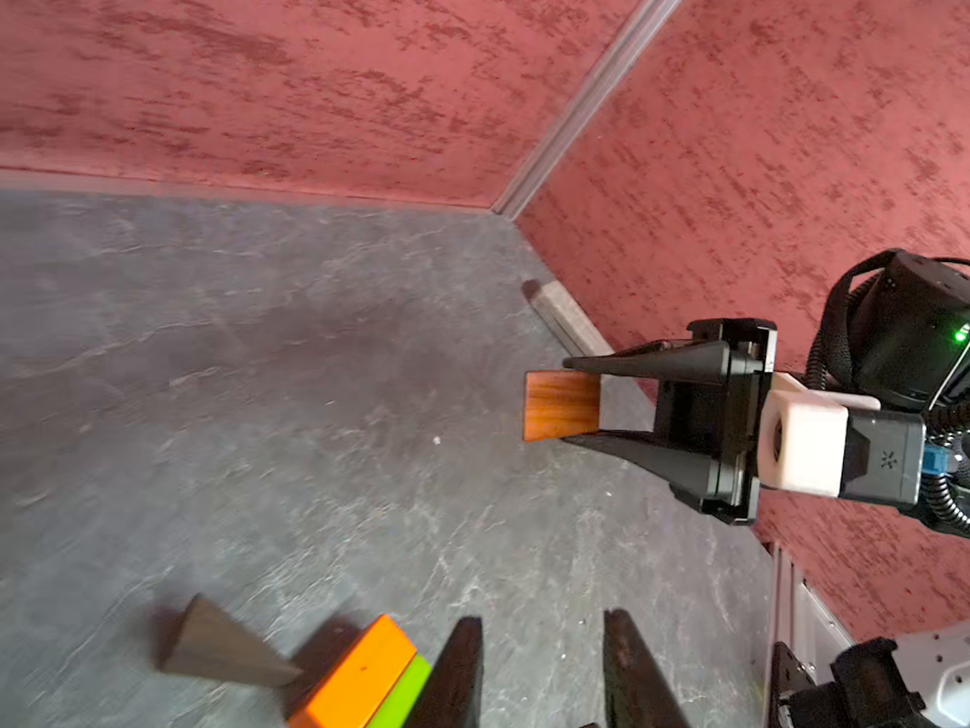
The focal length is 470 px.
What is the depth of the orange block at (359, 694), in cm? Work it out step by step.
Real size ~ 3.1 cm
Edges: (332, 670), (377, 709)
Apparent size = sqrt((377 - 332)**2 + (709 - 670)**2) = 60 px
Distance = focal length * real size / apparent size = 470 * 3.1 / 60 = 24.3 cm
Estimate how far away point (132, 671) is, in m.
0.223
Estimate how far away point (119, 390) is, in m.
0.286
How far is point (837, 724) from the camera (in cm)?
46.6
